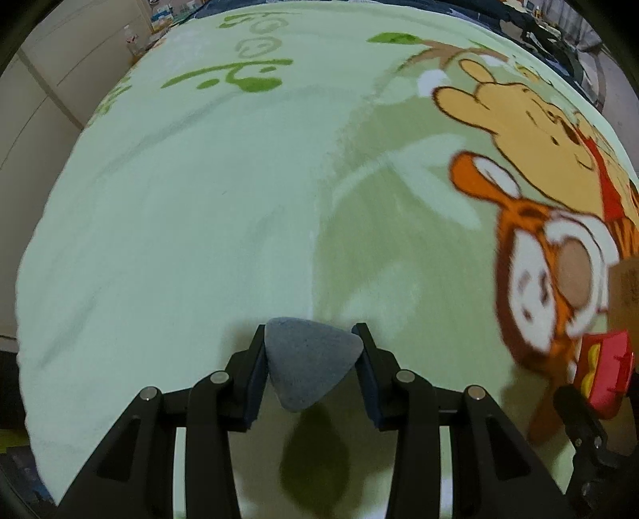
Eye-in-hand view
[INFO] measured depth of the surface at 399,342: 135 millimetres
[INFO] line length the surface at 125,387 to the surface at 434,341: 225 millimetres
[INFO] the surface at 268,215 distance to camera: 160 millimetres
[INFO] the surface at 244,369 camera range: 83 millimetres
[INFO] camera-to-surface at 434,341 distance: 134 millimetres
